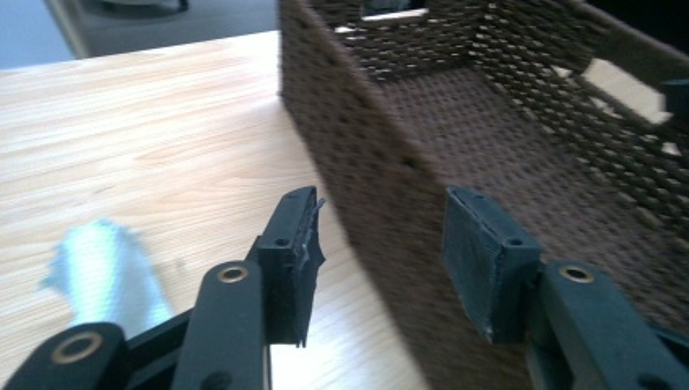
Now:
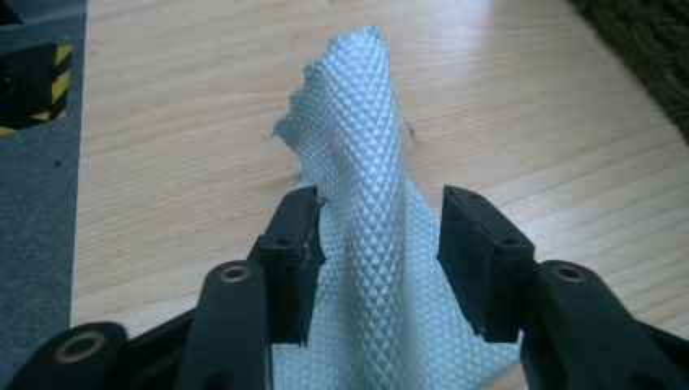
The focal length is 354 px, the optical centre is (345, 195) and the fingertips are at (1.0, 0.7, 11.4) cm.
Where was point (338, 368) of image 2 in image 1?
out of view
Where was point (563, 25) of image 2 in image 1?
[305, 173]
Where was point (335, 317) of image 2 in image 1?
out of view
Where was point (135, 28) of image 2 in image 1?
out of view
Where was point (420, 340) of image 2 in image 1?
out of view
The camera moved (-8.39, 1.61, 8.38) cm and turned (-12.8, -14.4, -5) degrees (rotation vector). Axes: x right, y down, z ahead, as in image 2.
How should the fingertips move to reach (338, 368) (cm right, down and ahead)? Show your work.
In image 1: out of view, so can't triangulate
Depth ≈ 12.6 cm
Right of the camera = (x - centre x) · depth / focal length = (338 - 345) · 12.6 / 354 = -0.2 cm
Down from the camera = (y - centre y) · depth / focal length = (368 - 195) · 12.6 / 354 = 6.2 cm
From the fingertips = (right, down, depth) - fingertips = (-0.2, 6.2, 12.6) - (1.0, 0.7, 11.4) = (-1.2, 5.5, 1.2) cm
If I closed now, would that point be between the fingertips? no
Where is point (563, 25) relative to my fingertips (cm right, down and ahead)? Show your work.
In image 1: (305, 173)
Lens distortion: small
Without the rotation = (305, 173) rotated by (12.8, 14.4, 5) degrees = (401, 91)
Disparity in x = 401 - 563 = -162 px
Pixels from centre = 401 - 345 = 56 px
Depth = (focal length · move right - pixels from centre · move ahead) / disparity = (354 · (-8.39) - 56 · 8.38) / (-162) = (-2970.06 - 469.28) / (-162) = -3439.34 / (-162) = 21.2 cm
Right of the camera ≈ 13.2 cm
Down from the camera ≈ -10.3 cm
From the fingertips = (right, down, depth) - fingertips = (13.2, -10.3, 21.2) - (1.0, 0.7, 11.4) = (12.2, -11.0, 9.8) cm
If I closed now, would that point be between the fingertips? no
